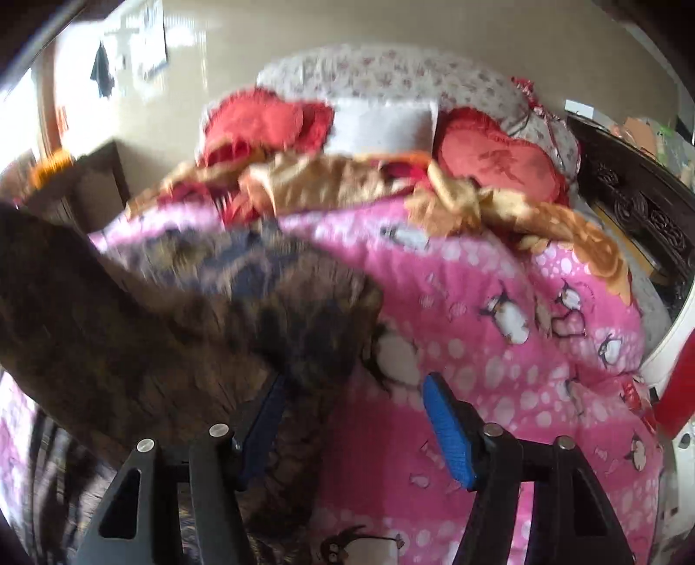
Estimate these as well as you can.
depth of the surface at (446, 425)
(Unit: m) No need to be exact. 0.08 m.
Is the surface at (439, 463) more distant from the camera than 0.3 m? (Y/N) N.
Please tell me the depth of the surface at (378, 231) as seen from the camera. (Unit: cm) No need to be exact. 26 cm.
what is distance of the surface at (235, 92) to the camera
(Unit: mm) 620 mm.
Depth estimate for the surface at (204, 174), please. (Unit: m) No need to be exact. 0.30 m.
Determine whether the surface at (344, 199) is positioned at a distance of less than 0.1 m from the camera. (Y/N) N.
